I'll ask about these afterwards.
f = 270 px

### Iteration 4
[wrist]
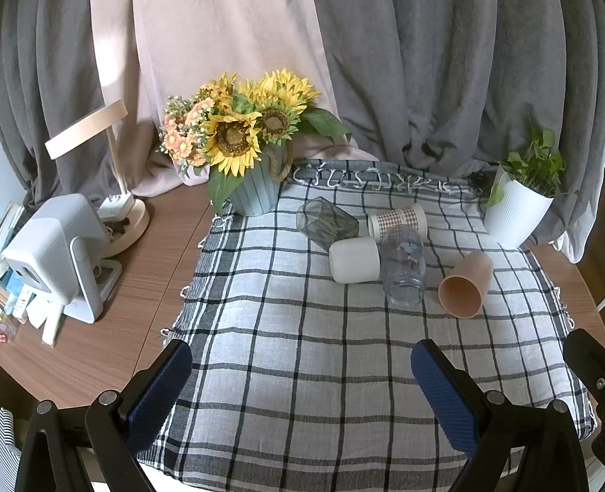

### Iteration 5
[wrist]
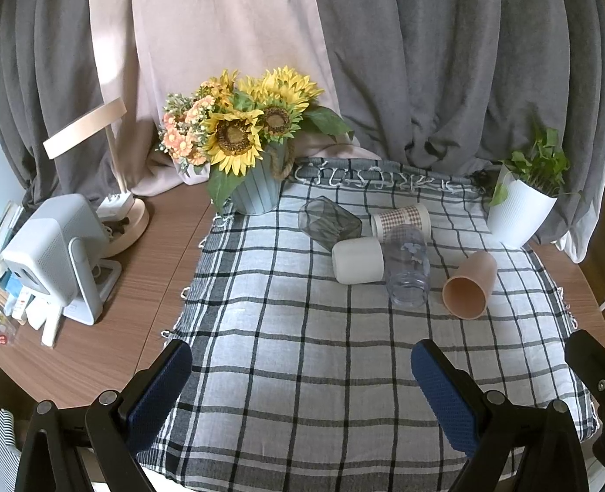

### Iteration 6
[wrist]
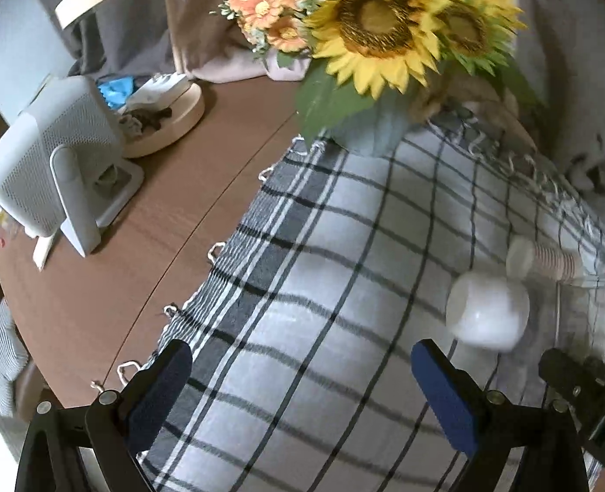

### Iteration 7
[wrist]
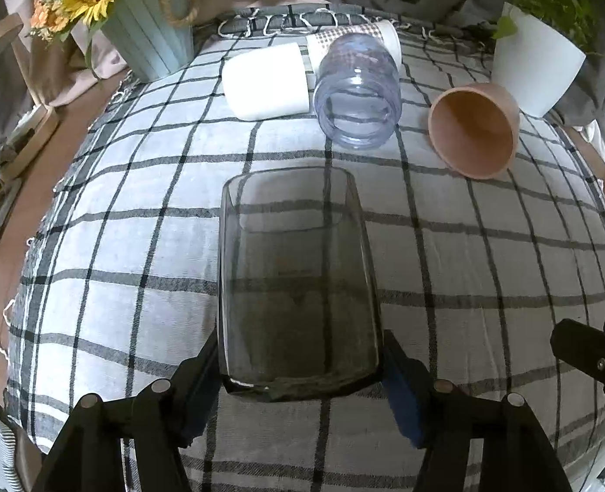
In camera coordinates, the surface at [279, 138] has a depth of 20.6 cm.
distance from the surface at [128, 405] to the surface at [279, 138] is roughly 20.4 cm
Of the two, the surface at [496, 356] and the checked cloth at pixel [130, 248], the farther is the checked cloth at pixel [130, 248].
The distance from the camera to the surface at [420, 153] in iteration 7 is 19.7 cm.
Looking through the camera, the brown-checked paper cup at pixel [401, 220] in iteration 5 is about 42.1 cm away.
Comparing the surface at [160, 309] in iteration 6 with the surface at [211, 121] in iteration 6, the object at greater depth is the surface at [211, 121] in iteration 6.
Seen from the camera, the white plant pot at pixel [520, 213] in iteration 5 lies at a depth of 39.2 cm.
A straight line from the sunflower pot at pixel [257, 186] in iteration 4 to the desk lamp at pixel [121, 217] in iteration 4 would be 31.9 cm long.
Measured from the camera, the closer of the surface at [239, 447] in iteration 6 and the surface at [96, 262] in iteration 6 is the surface at [239, 447] in iteration 6.
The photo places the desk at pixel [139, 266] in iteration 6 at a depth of 26.1 cm.
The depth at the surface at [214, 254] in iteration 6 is 26.7 cm.
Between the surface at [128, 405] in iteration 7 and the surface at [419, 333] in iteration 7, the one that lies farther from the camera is the surface at [419, 333] in iteration 7.
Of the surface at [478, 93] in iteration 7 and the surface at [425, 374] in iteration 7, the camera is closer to the surface at [425, 374] in iteration 7.
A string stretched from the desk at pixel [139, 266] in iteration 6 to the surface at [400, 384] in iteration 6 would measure 29.5 cm.
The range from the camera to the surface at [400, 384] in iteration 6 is 20.4 cm.
